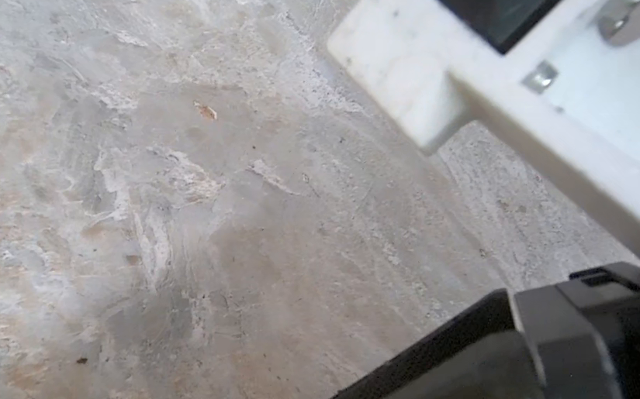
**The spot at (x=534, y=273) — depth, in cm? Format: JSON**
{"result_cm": 29.0}

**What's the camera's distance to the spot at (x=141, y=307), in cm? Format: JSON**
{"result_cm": 17.2}

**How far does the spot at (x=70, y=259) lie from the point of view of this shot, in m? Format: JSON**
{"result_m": 0.169}

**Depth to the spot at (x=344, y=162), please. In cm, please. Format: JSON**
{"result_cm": 27.1}

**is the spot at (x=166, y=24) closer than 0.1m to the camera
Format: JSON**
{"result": false}

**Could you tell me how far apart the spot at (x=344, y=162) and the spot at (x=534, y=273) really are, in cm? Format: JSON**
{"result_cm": 11.0}

